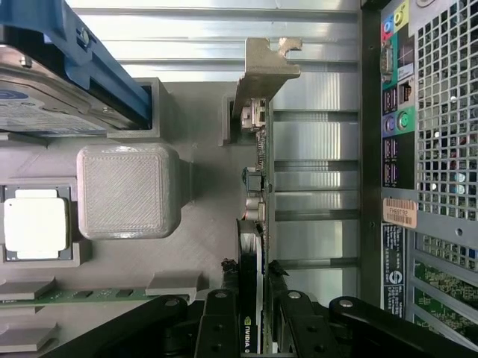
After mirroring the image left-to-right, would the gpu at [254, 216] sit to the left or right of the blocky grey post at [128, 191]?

left

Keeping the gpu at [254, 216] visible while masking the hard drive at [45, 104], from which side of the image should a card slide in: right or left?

left

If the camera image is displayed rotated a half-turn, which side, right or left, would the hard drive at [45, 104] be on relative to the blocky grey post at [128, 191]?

right

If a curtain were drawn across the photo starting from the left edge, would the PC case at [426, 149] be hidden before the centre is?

no

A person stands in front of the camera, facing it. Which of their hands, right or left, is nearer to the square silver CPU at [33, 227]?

right

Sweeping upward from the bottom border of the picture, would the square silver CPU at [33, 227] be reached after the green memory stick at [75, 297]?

yes

